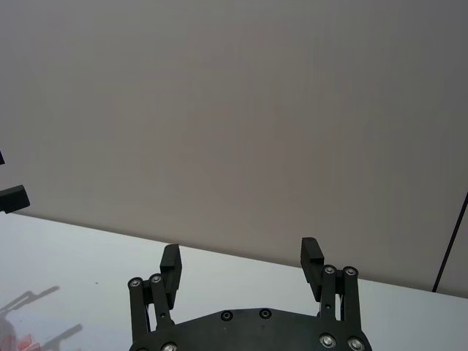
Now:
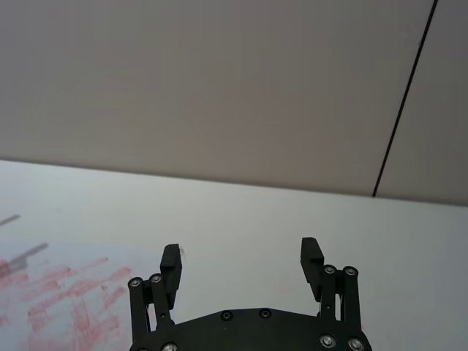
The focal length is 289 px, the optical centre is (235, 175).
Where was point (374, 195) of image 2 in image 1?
[434, 290]
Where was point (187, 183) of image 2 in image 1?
[227, 259]
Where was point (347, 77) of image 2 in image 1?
[404, 161]
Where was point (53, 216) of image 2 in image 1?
[90, 289]
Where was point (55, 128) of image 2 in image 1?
[103, 192]
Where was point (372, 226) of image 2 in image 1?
[439, 333]
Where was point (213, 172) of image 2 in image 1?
[254, 247]
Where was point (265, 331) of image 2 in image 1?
on the gripper
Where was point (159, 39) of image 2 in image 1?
[210, 118]
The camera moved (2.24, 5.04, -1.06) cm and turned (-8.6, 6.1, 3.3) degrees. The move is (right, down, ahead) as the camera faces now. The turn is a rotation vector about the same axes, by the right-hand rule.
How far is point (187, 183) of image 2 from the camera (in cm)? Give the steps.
In image 1: (227, 259)
Lens distortion: small
Without the rotation = (227, 259) rotated by (8.6, -6.1, -3.3) degrees = (200, 215)
Shift in y = 215 − 183 = 32 px
Pixels from centre = 215 − 175 = 40 px
Depth = (focal length × move down − pixels from centre × move ahead) / shift = (289 × 5.04 − 40 × (-1.06)) / 32 = (1456.56 − (-42.4)) / 32 = 1498.96 / 32 = 46.8 cm
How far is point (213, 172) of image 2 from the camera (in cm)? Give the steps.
In image 1: (254, 247)
Lens distortion: small
Without the rotation = (254, 247) rotated by (8.6, -6.1, -3.3) degrees = (226, 202)
Shift in y = 202 − 172 = 30 px
Pixels from centre = 202 − 175 = 27 px
Depth = (focal length × move down − pixels from centre × move ahead) / shift = (289 × 5.04 − 27 × (-1.06)) / 30 = (1456.56 − (-28.62)) / 30 = 1485.18 / 30 = 49.5 cm
